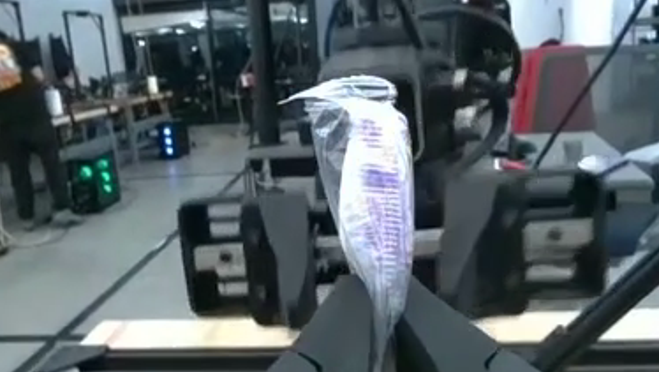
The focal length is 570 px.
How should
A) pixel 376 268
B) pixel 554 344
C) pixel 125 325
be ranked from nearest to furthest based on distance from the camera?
1. pixel 376 268
2. pixel 554 344
3. pixel 125 325

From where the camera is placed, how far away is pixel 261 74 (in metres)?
1.209

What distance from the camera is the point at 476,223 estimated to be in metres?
0.213

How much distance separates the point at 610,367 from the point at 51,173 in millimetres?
4404

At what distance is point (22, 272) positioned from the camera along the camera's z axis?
3.363 m

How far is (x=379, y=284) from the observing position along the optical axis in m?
0.094

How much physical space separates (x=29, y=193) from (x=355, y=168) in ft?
15.253

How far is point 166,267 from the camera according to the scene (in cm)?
331.1

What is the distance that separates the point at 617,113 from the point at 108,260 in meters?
2.872

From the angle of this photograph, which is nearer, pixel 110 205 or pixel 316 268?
pixel 316 268

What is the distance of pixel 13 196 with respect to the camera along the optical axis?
14.275 feet

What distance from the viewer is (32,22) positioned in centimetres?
511.6

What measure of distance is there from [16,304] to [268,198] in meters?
3.171

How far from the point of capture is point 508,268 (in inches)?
9.06

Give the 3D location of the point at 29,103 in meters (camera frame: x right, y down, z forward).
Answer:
(-2.175, -0.599, 4.068)

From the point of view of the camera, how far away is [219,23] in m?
5.544

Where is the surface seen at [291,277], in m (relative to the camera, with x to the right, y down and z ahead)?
(-0.015, 0.037, 0.228)

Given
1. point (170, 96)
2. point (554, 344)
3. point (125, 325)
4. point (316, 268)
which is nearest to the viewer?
point (316, 268)

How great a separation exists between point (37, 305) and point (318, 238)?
10.116 feet

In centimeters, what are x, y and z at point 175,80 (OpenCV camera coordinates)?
(-152.4, -104.2, 560.8)

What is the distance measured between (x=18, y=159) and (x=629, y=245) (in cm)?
398.2

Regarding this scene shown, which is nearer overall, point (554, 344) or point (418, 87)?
point (418, 87)

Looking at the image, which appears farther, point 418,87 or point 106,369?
point 106,369
